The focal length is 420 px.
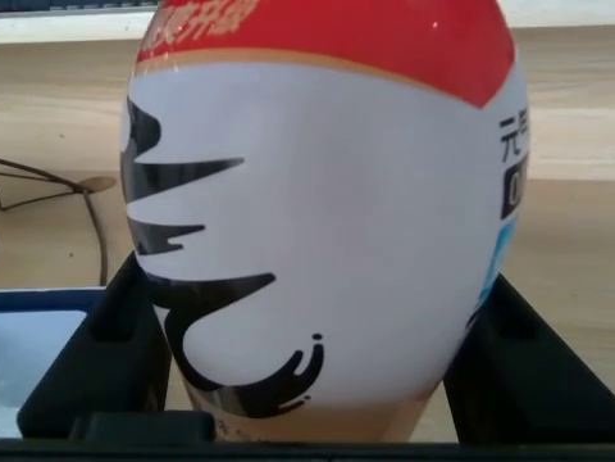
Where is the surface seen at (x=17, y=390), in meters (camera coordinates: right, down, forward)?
(-0.098, 0.054, 0.131)

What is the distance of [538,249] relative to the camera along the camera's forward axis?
29.1cm

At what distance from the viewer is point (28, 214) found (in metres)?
0.353

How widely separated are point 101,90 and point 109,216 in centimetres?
16.2

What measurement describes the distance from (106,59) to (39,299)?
330 millimetres

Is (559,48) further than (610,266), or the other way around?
(559,48)

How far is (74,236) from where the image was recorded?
1.044 ft

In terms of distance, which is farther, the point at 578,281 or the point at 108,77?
the point at 108,77

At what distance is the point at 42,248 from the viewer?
0.305 meters

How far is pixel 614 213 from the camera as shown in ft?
1.057

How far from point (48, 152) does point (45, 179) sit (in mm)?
64

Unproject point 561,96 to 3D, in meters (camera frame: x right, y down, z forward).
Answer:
(0.209, -0.111, 0.363)

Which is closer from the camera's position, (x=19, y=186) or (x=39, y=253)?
(x=39, y=253)

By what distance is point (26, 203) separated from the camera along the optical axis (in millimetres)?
374

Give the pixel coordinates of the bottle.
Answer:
(323, 220)

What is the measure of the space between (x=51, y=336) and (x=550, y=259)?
285 millimetres

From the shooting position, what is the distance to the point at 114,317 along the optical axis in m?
0.081

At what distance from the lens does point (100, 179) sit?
1.354ft
